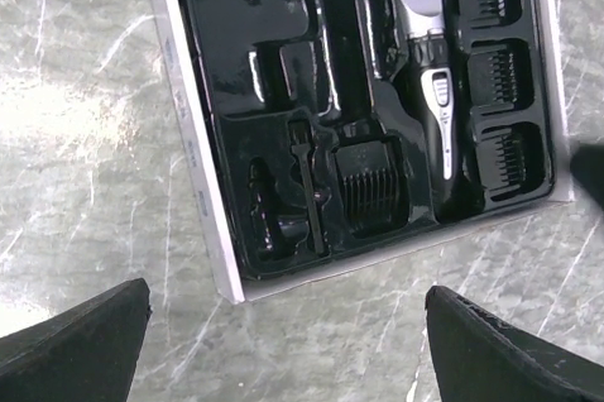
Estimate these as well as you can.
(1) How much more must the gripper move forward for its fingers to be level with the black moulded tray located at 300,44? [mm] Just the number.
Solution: 225
